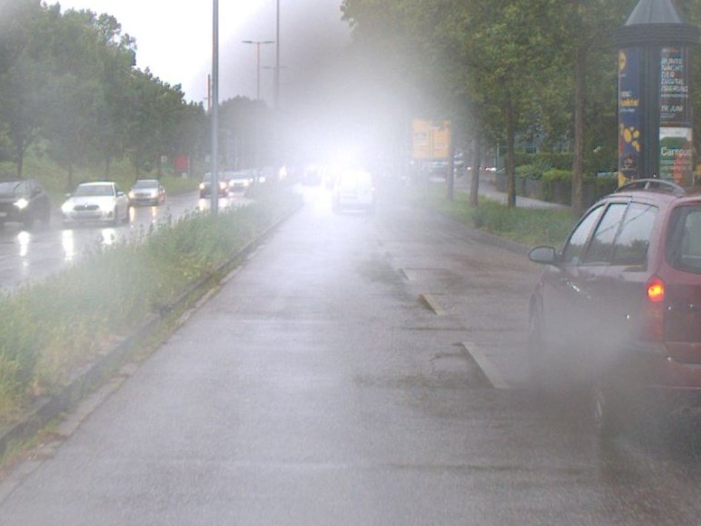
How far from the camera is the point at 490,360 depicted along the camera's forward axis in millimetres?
12546

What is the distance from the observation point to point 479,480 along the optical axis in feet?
25.3

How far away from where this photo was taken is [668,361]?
25.8ft

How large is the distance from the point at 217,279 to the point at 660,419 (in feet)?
44.6

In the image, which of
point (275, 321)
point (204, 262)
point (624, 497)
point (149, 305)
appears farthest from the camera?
point (204, 262)

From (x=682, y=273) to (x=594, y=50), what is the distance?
2847 cm

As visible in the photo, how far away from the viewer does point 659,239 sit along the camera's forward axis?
7.92 metres

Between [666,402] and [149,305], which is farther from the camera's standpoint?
[149,305]

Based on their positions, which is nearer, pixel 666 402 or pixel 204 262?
pixel 666 402

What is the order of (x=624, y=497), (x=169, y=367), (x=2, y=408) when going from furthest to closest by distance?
1. (x=169, y=367)
2. (x=2, y=408)
3. (x=624, y=497)

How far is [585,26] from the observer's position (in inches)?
1430

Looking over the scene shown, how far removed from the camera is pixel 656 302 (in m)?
7.85

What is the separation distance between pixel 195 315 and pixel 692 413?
29.3ft

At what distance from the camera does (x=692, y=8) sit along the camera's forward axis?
1369 inches

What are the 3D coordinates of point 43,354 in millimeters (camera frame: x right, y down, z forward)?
(-1871, 534, 8891)

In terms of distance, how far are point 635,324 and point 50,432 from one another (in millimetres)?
3406

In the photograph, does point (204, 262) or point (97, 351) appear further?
point (204, 262)

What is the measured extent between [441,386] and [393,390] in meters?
0.52

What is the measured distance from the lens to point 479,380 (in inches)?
443

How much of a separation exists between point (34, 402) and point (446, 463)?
8.08 feet

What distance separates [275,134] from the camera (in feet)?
220

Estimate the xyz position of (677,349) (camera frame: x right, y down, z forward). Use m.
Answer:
(1.74, 0.43, 7.84)

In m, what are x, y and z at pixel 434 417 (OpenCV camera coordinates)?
(0.54, 0.96, 9.54)
